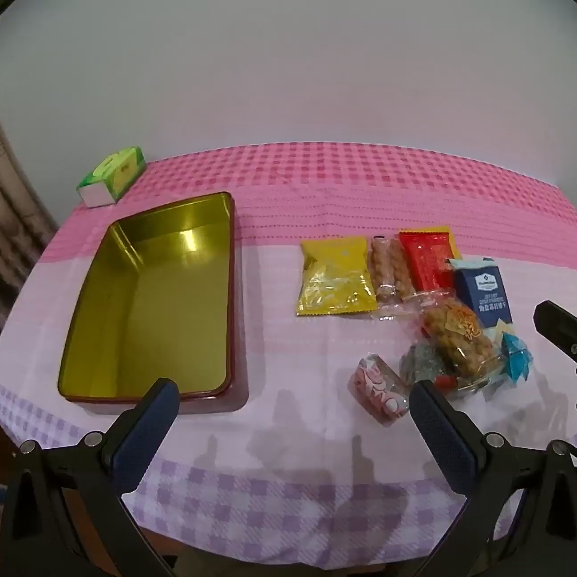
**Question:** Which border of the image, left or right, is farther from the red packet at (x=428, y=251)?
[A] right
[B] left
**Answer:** [B] left

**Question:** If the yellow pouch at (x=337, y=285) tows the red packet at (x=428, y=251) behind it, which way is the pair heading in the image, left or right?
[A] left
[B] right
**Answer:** [A] left

